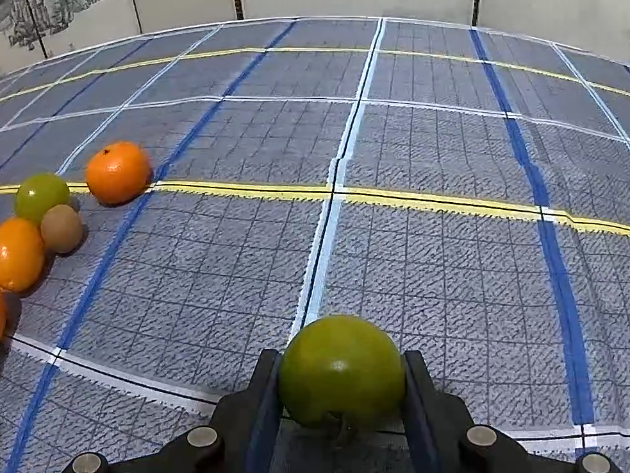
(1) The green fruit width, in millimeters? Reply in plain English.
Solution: About 34 millimetres across.
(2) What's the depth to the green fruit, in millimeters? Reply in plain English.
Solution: I'd say 98 millimetres.
